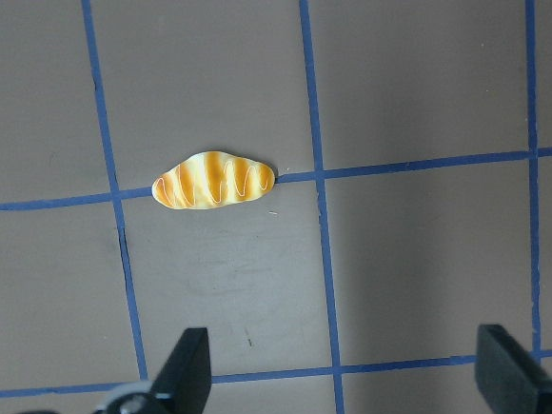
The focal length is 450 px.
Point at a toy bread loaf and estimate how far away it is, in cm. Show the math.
Position in the image: (215, 182)
Edge pixels: (152, 191), (271, 167)
Apparent size = √((271 - 152)² + (191 - 167)²) = 121 px
Physical size ≈ 13.5 cm
Depth = focal length × physical size / apparent size = 450 × 13.5 / 121 = 50.2 cm
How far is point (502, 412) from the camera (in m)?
0.125
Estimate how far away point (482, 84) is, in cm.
48.3
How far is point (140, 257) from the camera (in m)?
0.529
